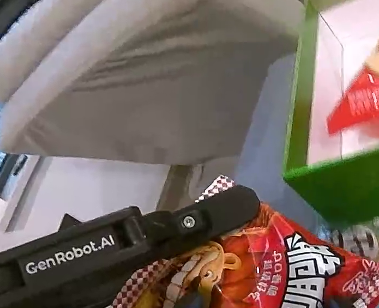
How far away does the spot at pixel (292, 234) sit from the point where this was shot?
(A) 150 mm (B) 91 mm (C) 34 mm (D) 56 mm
A
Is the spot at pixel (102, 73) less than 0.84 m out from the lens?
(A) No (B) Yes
B
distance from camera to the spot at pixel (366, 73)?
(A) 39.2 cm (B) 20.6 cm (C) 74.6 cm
B
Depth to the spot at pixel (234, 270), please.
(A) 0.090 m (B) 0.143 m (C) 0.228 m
B
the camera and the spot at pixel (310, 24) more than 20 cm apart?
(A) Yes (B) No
A
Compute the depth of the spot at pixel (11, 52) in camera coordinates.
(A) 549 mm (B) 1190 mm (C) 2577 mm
A
